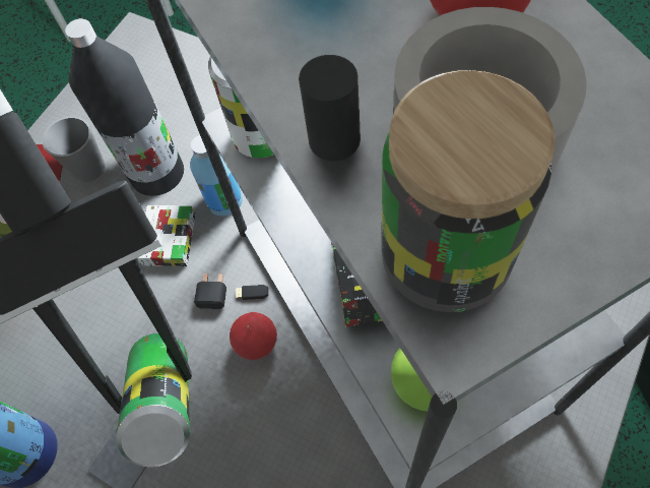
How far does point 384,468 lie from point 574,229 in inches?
21.46

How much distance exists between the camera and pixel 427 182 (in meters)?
0.253

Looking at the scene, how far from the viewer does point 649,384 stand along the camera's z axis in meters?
1.509

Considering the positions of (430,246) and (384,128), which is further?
(384,128)

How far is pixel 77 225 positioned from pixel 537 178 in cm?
35.6

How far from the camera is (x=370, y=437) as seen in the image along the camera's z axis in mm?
842

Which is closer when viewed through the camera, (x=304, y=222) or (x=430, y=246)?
(x=430, y=246)

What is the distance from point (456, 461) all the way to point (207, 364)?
0.356 meters

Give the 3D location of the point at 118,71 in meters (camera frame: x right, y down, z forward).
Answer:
(-0.258, -0.215, 0.834)

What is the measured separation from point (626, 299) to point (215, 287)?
0.578m

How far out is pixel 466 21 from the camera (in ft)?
1.235

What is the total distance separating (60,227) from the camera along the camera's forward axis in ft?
1.605

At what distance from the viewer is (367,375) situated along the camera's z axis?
607mm

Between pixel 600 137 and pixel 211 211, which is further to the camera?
pixel 211 211

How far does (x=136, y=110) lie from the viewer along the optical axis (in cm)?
88.3

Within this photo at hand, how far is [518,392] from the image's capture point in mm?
590

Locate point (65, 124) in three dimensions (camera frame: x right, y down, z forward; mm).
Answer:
(-398, -183, 1028)
